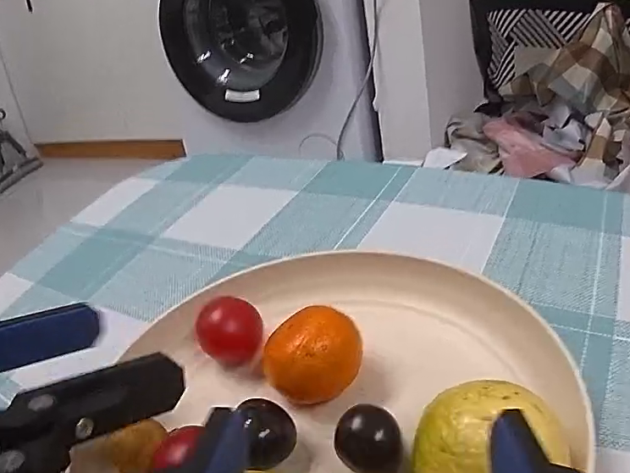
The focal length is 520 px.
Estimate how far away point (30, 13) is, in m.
1.47
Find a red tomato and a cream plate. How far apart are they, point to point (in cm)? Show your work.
Red tomato: pixel (227, 322), depth ≈ 22.0 cm
Cream plate: pixel (439, 325), depth ≈ 23.3 cm
Gap in the image plane ≈ 9.3 cm
Depth gap = 23.3 - 22.0 = 1.3 cm
Distance = √(gap in the image plane² + depth gap²) = √(9.3² + 1.3²) = 9.4 cm
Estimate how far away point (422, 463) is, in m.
0.15
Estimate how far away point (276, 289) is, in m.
0.25
